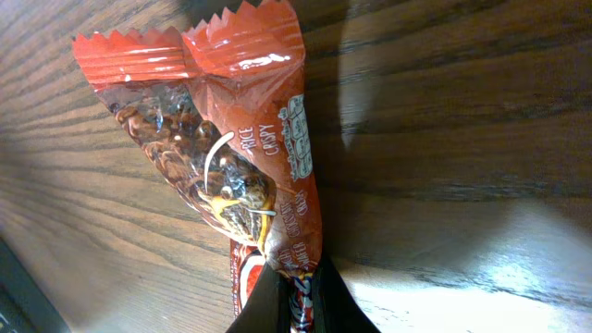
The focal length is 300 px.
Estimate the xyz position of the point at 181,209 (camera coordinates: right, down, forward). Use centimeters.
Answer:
(-4.8, 1.9, 12.9)

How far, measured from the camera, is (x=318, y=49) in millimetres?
67

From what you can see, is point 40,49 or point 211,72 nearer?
point 211,72

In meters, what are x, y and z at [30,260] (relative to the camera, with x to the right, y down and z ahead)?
(-0.329, 0.119, 0.373)

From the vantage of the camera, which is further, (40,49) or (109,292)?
(109,292)

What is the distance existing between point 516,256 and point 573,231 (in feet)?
0.038

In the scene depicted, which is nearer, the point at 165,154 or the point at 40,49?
the point at 165,154

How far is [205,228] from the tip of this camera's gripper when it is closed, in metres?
0.048

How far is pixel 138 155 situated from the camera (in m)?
0.127

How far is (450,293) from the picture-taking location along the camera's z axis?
0.078m

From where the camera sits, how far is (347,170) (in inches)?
3.05

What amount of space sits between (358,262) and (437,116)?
5.0 cm

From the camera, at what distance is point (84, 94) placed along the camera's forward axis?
12.8 cm

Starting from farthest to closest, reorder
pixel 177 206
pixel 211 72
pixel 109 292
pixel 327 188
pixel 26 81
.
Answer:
pixel 109 292, pixel 26 81, pixel 177 206, pixel 327 188, pixel 211 72

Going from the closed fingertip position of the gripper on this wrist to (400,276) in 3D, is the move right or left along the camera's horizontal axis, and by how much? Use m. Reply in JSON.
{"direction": "right", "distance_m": 0.030}

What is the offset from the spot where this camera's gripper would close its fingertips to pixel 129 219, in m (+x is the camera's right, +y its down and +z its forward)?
(-0.088, -0.006, 0.065)

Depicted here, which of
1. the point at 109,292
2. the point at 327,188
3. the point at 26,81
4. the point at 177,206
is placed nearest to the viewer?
the point at 327,188

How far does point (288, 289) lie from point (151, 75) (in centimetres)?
6.0

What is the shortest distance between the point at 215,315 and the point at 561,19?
174mm

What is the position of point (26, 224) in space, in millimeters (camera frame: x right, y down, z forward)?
(-266, 59, 297)

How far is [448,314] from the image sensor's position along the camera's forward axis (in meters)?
0.081

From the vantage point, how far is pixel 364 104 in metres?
0.067

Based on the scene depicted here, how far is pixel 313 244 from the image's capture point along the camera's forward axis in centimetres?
7.3

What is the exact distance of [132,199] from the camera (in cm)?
14.8

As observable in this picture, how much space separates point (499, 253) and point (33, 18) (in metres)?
0.180

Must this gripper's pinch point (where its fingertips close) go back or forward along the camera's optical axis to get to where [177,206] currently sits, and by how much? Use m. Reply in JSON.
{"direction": "forward", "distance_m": 0.034}

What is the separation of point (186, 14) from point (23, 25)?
99 millimetres
